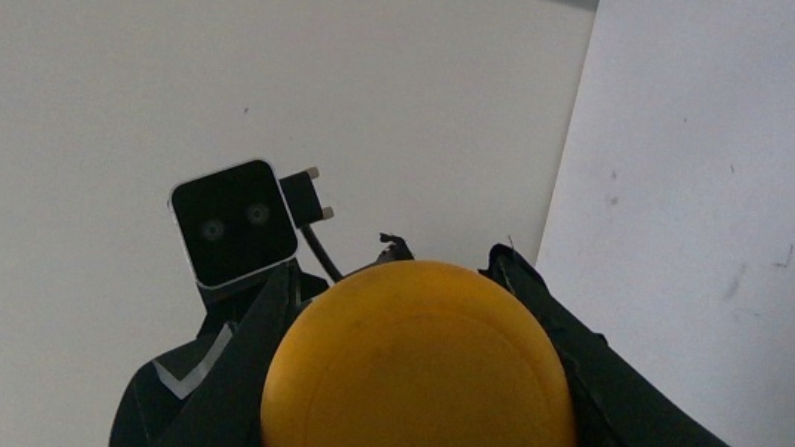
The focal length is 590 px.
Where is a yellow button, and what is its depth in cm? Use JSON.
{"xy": [415, 376], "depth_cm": 6.7}
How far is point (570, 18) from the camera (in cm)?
80.3
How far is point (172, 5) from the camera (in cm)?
80.6
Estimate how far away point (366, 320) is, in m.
0.070
